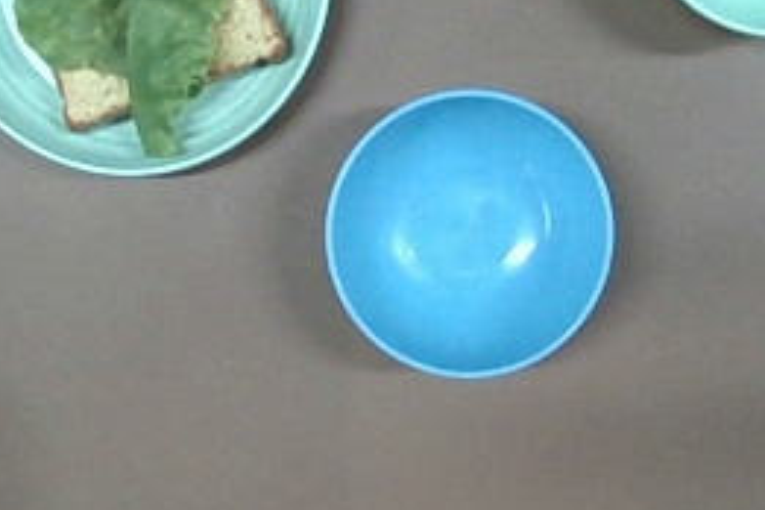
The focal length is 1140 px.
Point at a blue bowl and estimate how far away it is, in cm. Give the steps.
Pixel: (473, 206)
Endpoints: (326, 234), (614, 234)
Apparent span = 614 - 326 = 288 px
True span ~ 13.5 cm
Distance = focal length * true span / apparent span = 1140 * 13.5 / 288 = 53.4 cm
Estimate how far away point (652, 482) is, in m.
0.61
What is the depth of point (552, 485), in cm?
61.3
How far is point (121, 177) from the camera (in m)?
0.59
